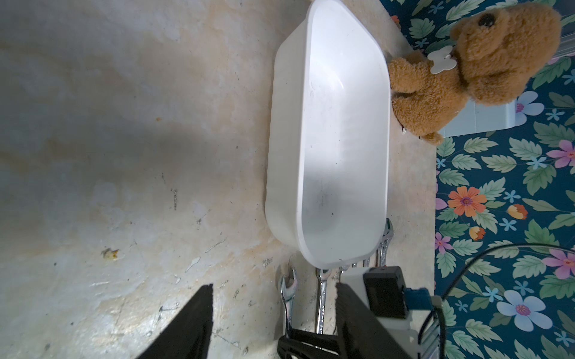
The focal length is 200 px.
<question>Does the TCP fall short of the wrench at (320, 308) after 60 mm along its heading? (yes/no)</question>
<answer>yes</answer>
<question>How do I reposition the tool tip sideways and up or down so it's aimed at the wrench at (320, 308) (millimetres)?</question>
<answer>53 to the right, 179 down</answer>
